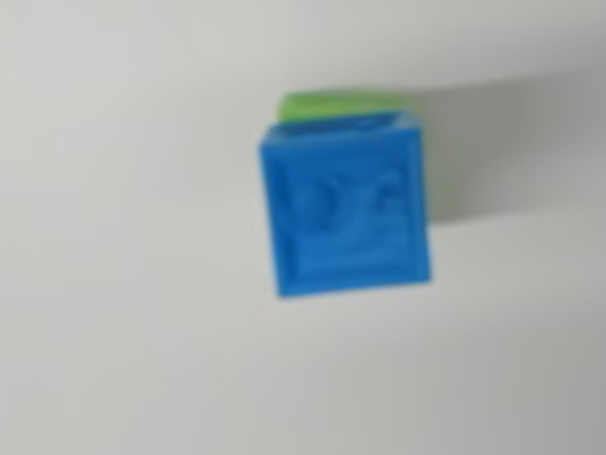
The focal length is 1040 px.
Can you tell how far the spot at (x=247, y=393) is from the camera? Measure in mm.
about 477 millimetres
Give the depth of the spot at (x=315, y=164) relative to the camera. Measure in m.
about 0.352 metres
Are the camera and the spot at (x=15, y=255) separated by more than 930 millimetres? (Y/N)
N
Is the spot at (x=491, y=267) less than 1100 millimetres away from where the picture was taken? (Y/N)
Y
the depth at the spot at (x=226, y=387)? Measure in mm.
about 477 millimetres
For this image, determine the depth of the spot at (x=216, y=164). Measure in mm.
about 456 millimetres
